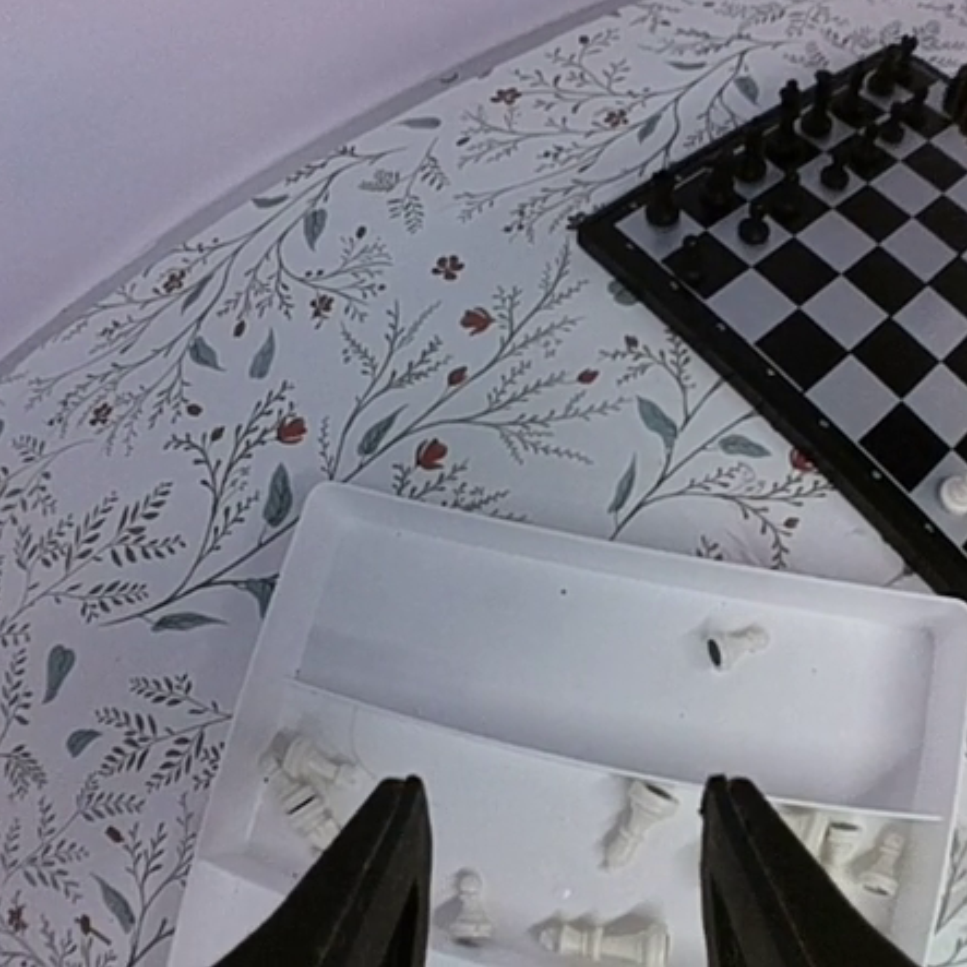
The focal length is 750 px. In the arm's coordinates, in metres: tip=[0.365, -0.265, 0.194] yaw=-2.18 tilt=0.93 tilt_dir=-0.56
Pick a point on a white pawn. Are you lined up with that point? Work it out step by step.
White pawn: at (649, 804)
Where the gripper would land if lowered straight down: (603, 801)
Error right in the image ≈ 0.018 m
Error up in the image ≈ -0.002 m
Image right, in the arm's axes = (cos(yaw), sin(yaw)) = (cos(-2.18), sin(-2.18)) = (-0.572, -0.820)
Image up, in the arm's axes = (-sin(yaw), cos(yaw)) = (0.820, -0.572)
Move = error right * image right + error up * image up = 0.018 * (-0.572, -0.820) + (-0.002) * (0.820, -0.572) = (-0.012, -0.014) m
New position = tip + move = (0.365, -0.265) + (-0.012, -0.014) = (0.353, -0.279) m
Distance to move = sqrt((-0.012)^2 + (-0.014)^2) = 0.018 m
Lined up (within 0.02 m)? 0.018 < 0.02, so yes
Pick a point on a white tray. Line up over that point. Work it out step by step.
White tray: at (514, 664)
Where the gripper would land if lowered straight down: (603, 801)
Error right in the image ≈ -0.034 m
Error up in the image ≈ 0.054 m
Image right, in the arm's axes = (cos(yaw), sin(yaw)) = (cos(-2.18), sin(-2.18)) = (-0.572, -0.820)
Image up, in the arm's axes = (-sin(yaw), cos(yaw)) = (0.820, -0.572)
Move = error right * image right + error up * image up = -0.034 * (-0.572, -0.820) + 0.054 * (0.820, -0.572) = (0.064, -0.003) m
New position = tip + move = (0.365, -0.265) + (0.064, -0.003) = (0.429, -0.268) m
Distance to move = sqrt(0.064^2 + (-0.003)^2) = 0.064 m
Lined up to begin with (within 0.02 m)? 0.064 >= 0.02, so no
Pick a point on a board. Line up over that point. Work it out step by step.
Board: at (867, 326)
Where the gripper would land if lowered straight down: (603, 801)
Error right in the image ≈ 0.128 m
Error up in the image ≈ 0.197 m
Image right, in the arm's axes = (cos(yaw), sin(yaw)) = (cos(-2.18), sin(-2.18)) = (-0.572, -0.820)
Image up, in the arm's axes = (-sin(yaw), cos(yaw)) = (0.820, -0.572)
Move = error right * image right + error up * image up = 0.128 * (-0.572, -0.820) + 0.197 * (0.820, -0.572) = (0.088, -0.218) m
New position = tip + move = (0.365, -0.265) + (0.088, -0.218) = (0.453, -0.483) m
Distance to move = sqrt(0.088^2 + (-0.218)^2) = 0.235 m
Lined up to begin with (within 0.02 m)? 0.235 >= 0.02, so no
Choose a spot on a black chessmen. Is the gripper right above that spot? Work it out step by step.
Black chessmen: at (664, 215)
Where the gripper would land if lowered straight down: (603, 801)
Error right in the image ≈ 0.038 m
Error up in the image ≈ 0.265 m
Image right, in the arm's axes = (cos(yaw), sin(yaw)) = (cos(-2.18), sin(-2.18)) = (-0.572, -0.820)
Image up, in the arm's axes = (-sin(yaw), cos(yaw)) = (0.820, -0.572)
Move = error right * image right + error up * image up = 0.038 * (-0.572, -0.820) + 0.265 * (0.820, -0.572) = (0.196, -0.183) m
New position = tip + move = (0.365, -0.265) + (0.196, -0.183) = (0.561, -0.448) m
Distance to move = sqrt(0.196^2 + (-0.183)^2) = 0.268 m
Lined up (within 0.02 m)? 0.268 >= 0.02, so no
